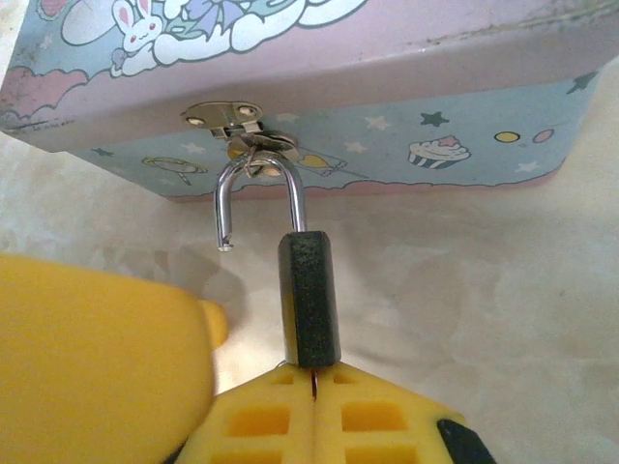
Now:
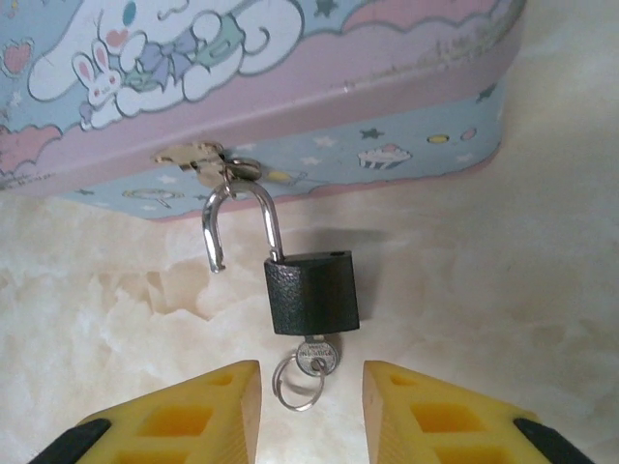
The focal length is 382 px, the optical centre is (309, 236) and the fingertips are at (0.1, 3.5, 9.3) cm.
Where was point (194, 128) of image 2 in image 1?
[238, 80]
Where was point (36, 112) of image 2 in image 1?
[65, 56]
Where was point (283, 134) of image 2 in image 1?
[336, 103]
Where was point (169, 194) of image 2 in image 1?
[192, 168]
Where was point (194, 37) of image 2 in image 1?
out of view
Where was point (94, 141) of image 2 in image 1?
[122, 89]
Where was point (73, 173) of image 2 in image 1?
[94, 123]
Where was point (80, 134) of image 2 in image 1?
[108, 81]
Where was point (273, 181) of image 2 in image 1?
[307, 167]
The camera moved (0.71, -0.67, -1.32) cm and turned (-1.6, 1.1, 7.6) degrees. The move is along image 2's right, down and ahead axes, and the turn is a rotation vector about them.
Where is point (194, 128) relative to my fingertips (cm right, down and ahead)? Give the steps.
Same point in image 1: (238, 80)
Lens distortion: small
Corrected for the turn = (238, 80) rotated by (1.6, -1.1, -7.6) degrees = (208, 78)
Disparity in y = 78 - 128 = -50 px
Pixels from centre = 78 - 236 = -158 px
Depth = (focal length * move down - pixels from centre * move ahead) / disparity = (382 * (-0.67) - (-158) * (-1.32)) / (-50) = (-255.94 - 208.56) / (-50) = -464.5 / (-50) = 9.3 cm
Right of the camera = (x - centre x) * depth / focal length = (194 - 309) * 9.3 / 382 = -2.8 cm
Down from the camera = (y - centre y) * depth / focal length = (128 - 236) * 9.3 / 382 = -2.6 cm
Offset = (right, down, depth) - fingertips = (-2.8, -2.6, 9.3) - (0.1, 3.5, 9.3) = (-2.9, -6.1, 0.0) cm
Between the fingers? no
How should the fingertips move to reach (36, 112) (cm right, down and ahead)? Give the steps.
Same point in image 1: (65, 56)
Lens distortion: small
Corrected for the turn = (65, 56) rotated by (1.6, -1.1, -7.6) degrees = (28, 76)
Disparity in y = 76 - 112 = -36 px
Pixels from centre = 76 - 236 = -160 px
Depth = (focal length * move down - pixels from centre * move ahead) / disparity = (382 * (-0.67) - (-160) * (-1.32)) / (-36) = (-255.94 - 211.2) / (-36) = -467.14 / (-36) = 13.0 cm
Right of the camera = (x - centre x) * depth / focal length = (36 - 309) * 13.0 / 382 = -9.3 cm
Down from the camera = (y - centre y) * depth / focal length = (112 - 236) * 13.0 / 382 = -4.2 cm
Offset = (right, down, depth) - fingertips = (-9.3, -4.2, 13.0) - (0.1, 3.5, 9.3) = (-9.4, -7.7, 3.7) cm
Between the fingers? no
